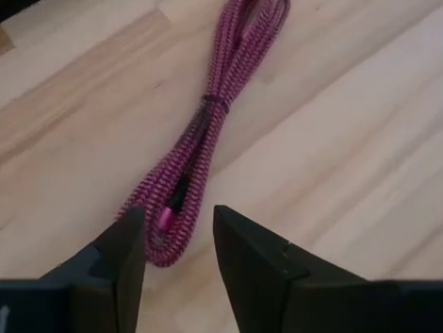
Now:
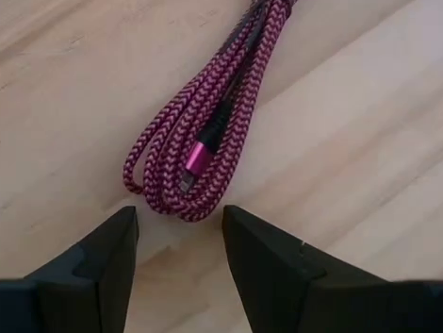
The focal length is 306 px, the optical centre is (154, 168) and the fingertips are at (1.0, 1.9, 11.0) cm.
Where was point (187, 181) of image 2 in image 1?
[160, 236]
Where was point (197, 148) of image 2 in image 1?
[165, 212]
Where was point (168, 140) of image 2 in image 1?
[145, 206]
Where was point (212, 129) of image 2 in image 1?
[177, 197]
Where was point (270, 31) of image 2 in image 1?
[214, 125]
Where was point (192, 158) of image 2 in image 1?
[162, 219]
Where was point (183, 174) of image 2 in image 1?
[156, 232]
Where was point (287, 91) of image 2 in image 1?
[235, 161]
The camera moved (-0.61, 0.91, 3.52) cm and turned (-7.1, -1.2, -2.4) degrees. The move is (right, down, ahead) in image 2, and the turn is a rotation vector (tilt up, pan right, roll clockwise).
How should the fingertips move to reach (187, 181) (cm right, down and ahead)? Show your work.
Match in image 1: (160, 236)
Lens distortion: small
Without the rotation = (160, 236) rotated by (7.1, 1.2, 2.4) degrees = (164, 197)
Parallax in x = 164 - 187 = -23 px
Pixels from centre = 164 - 154 = 10 px
Depth = (focal length · move right - pixels from centre · move ahead) / parallax = (306 · (-0.61) - 10 · 3.52) / (-23) = (-186.66 - 35.2) / (-23) = -221.86 / (-23) = 9.6 cm
Right of the camera = (x - centre x) · depth / focal length = (187 - 154) · 9.6 / 306 = 1.0 cm
Down from the camera = (y - centre y) · depth / focal length = (181 - 168) · 9.6 / 306 = 0.4 cm
Offset = (right, down, depth) - fingertips = (1.0, 0.4, 9.6) - (1.0, 1.9, 11.0) = (0.0, -1.5, -1.4) cm
Between the fingers? no
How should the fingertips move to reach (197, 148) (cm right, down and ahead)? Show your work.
Match in image 1: (165, 212)
Lens distortion: small
Without the rotation = (165, 212) rotated by (7.1, 1.2, 2.4) degrees = (170, 174)
Parallax in x = 170 - 197 = -27 px
Pixels from centre = 170 - 154 = 16 px
Depth = (focal length · move right - pixels from centre · move ahead) / parallax = (306 · (-0.61) - 16 · 3.52) / (-27) = (-186.66 - 56.32) / (-27) = -242.98 / (-27) = 9.0 cm
Right of the camera = (x - centre x) · depth / focal length = (197 - 154) · 9.0 / 306 = 1.3 cm
Down from the camera = (y - centre y) · depth / focal length = (148 - 168) · 9.0 / 306 = -0.6 cm
Offset = (right, down, depth) - fingertips = (1.3, -0.6, 9.0) - (1.0, 1.9, 11.0) = (0.3, -2.5, -2.0) cm
Between the fingers? no
